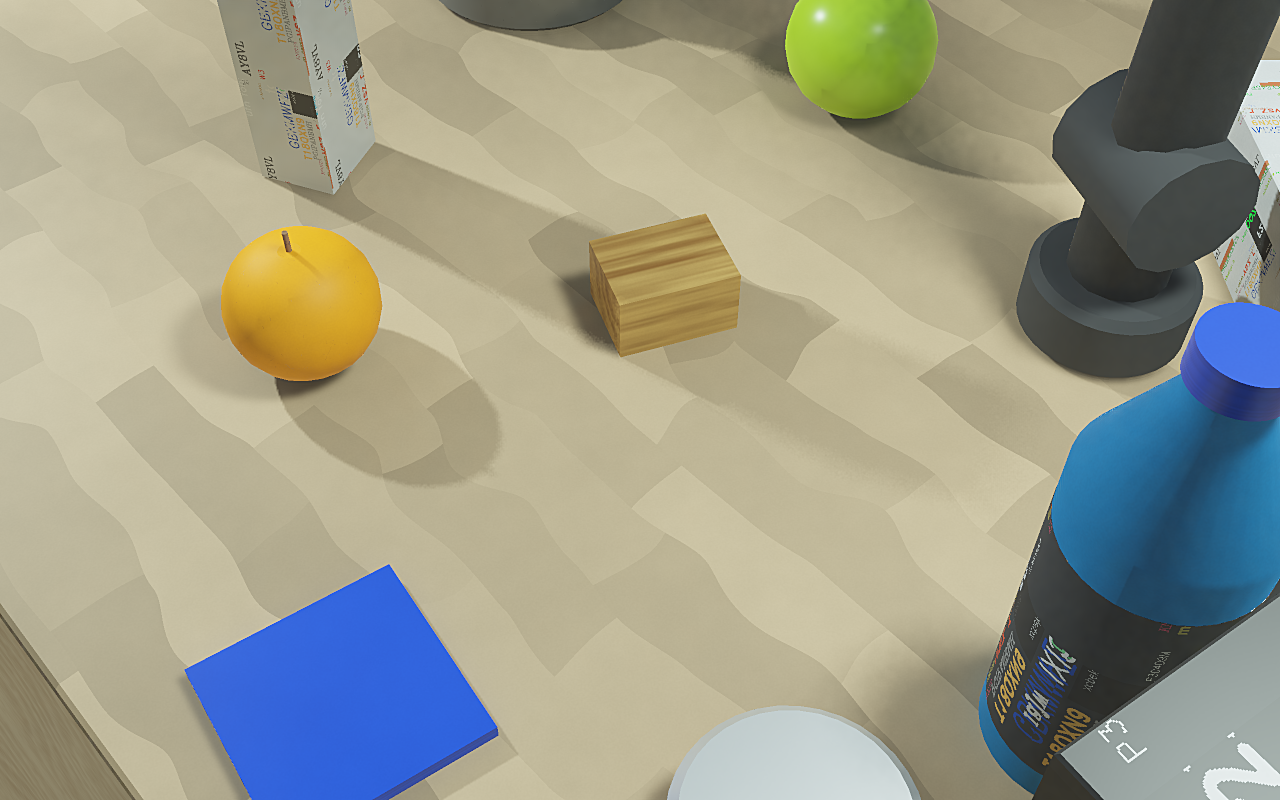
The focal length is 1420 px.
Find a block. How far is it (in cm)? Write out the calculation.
Position in the image: (664, 284)
Edge pixels: (594, 301), (735, 266)
Apparent span = √((735 - 594)² + (301 - 266)²) = 145 px
Physical span ≈ 6.6 cm
Depth = focal length × physical span / apparent span = 1420 × 6.6 / 145 = 64.6 cm
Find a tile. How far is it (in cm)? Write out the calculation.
Position in the image: (342, 699)
Edge pixels: (232, 762), (446, 650)
Apparent span = √((446 - 232)² + (762 - 650)²) = 242 px
Physical span ≈ 8.4 cm
Depth = focal length × physical span / apparent span = 1420 × 8.4 / 242 = 49.3 cm
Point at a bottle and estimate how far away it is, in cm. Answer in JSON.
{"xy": [1145, 544], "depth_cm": 38.9}
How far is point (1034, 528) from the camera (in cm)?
57.3
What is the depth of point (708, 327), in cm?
63.9
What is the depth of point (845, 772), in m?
0.466
